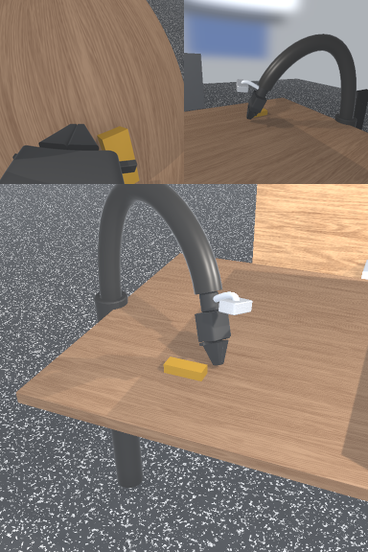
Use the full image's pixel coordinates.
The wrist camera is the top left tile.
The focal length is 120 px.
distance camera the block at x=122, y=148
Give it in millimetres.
124 mm from the camera.

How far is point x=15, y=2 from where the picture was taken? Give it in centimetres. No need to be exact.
Its depth is about 13 cm.

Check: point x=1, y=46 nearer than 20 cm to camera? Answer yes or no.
Yes.

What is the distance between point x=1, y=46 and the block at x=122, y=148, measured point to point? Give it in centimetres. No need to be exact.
Roughly 21 cm.

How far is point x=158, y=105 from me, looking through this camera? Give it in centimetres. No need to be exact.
Roughly 17 cm.

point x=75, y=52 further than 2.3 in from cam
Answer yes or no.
Yes.

